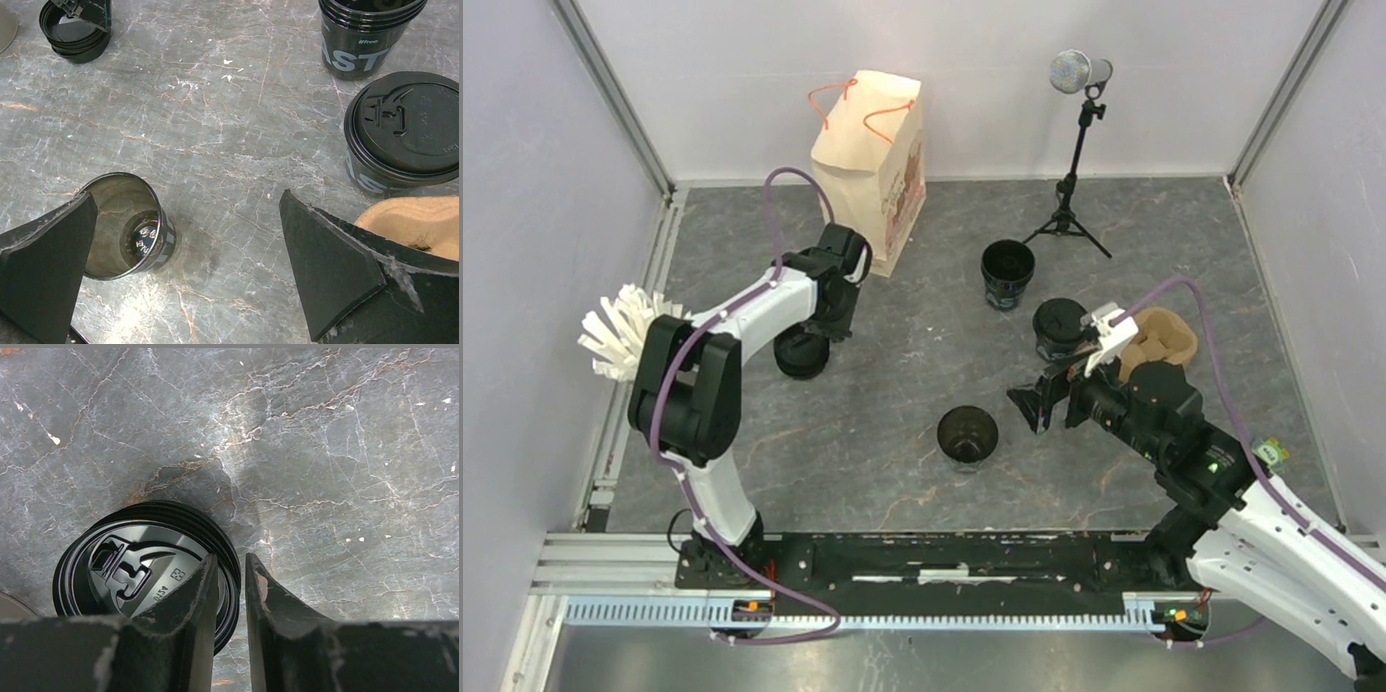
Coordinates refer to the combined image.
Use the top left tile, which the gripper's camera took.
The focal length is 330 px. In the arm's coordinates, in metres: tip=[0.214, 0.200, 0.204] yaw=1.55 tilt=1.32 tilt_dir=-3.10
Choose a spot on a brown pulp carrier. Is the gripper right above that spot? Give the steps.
Brown pulp carrier: pixel (453, 226)
Spot straight below the gripper: (237, 260)
Offset right in the image: about 0.164 m
Offset up in the image: about 0.007 m
Image right, in the arm's axes = (cos(yaw), sin(yaw)) = (cos(1.55), sin(1.55)) = (0.021, 1.000)
Image up, in the arm's axes = (-sin(yaw), cos(yaw)) = (-1.000, 0.021)
Move = offset right * image right + offset up * image up = 0.164 * (0.021, 1.000) + 0.007 * (-1.000, 0.021) = (-0.004, 0.164) m
New position = tip + move = (0.214, 0.200) + (-0.004, 0.164) = (0.210, 0.364) m
Length of the move = sqrt((-0.004)^2 + 0.164^2) = 0.164 m
Lined up (within 0.02 m)? 0.164 >= 0.02, so no
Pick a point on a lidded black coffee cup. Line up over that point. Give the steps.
Lidded black coffee cup: pixel (415, 128)
Spot straight below the gripper: (237, 260)
Offset right in the image: about 0.142 m
Offset up in the image: about 0.070 m
Image right, in the arm's axes = (cos(yaw), sin(yaw)) = (cos(1.55), sin(1.55)) = (0.021, 1.000)
Image up, in the arm's axes = (-sin(yaw), cos(yaw)) = (-1.000, 0.021)
Move = offset right * image right + offset up * image up = 0.142 * (0.021, 1.000) + 0.070 * (-1.000, 0.021) = (-0.067, 0.143) m
New position = tip + move = (0.214, 0.200) + (-0.067, 0.143) = (0.147, 0.343) m
Length of the move = sqrt((-0.067)^2 + 0.143^2) = 0.158 m
Lined up before moving (within 0.02 m)? 0.158 >= 0.02, so no
